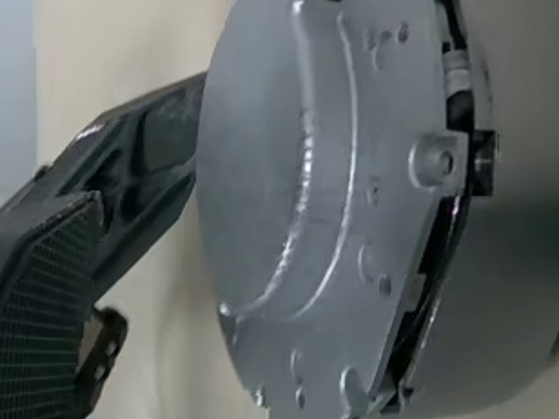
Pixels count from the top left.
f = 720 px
distance from camera to pixel (333, 175)? Reply in plain English.

Pixel (333, 175) is at a depth of 3.8 inches.

How much distance separates the camera from the motor housing at (519, 155)? Reply in plain English.

The motor housing at (519, 155) sits 3.1 inches from the camera.

How far away from the viewer does pixel (307, 227) sit? Reply in plain English.

Pixel (307, 227) lies at roughly 4.0 inches from the camera.

Which one is farther, camera-wise: pixel (300, 260) or pixel (412, 33)? Reply in plain English.

From the camera's viewpoint, the farther of pixel (300, 260) and pixel (412, 33) is pixel (300, 260).

